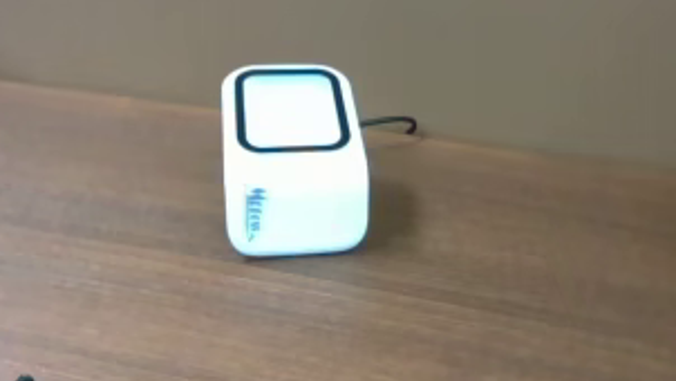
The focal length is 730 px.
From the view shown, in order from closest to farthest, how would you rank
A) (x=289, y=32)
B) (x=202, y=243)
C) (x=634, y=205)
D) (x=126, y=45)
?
(x=202, y=243) → (x=634, y=205) → (x=289, y=32) → (x=126, y=45)

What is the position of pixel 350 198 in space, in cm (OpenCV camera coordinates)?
(0.9, 0.4, 45.5)

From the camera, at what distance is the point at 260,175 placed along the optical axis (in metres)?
0.445

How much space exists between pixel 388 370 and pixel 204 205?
206 mm

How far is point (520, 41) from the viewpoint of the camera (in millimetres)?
579

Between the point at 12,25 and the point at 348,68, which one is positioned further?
the point at 12,25

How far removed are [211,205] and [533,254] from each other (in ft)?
0.740

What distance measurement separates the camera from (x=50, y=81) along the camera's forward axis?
0.727 m

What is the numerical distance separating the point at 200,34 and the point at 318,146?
0.254 meters

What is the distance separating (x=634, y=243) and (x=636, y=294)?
62 millimetres

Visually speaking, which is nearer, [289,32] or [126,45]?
[289,32]

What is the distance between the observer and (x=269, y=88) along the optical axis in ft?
1.623

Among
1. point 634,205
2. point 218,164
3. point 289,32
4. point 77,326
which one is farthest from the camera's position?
point 289,32

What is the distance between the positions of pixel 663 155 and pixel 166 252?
15.92 inches

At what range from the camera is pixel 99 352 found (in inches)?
15.26

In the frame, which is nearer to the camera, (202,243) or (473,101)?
(202,243)

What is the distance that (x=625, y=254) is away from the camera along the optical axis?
1.558ft

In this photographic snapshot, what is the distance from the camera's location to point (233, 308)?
42.0 cm

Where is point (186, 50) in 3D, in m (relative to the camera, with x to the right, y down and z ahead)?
(-0.136, -0.128, 0.670)

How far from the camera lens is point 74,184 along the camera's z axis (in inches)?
21.54

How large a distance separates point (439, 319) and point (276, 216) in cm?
11.8

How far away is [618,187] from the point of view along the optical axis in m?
0.560

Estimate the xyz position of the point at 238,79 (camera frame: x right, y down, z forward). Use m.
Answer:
(-0.066, -0.076, 0.498)
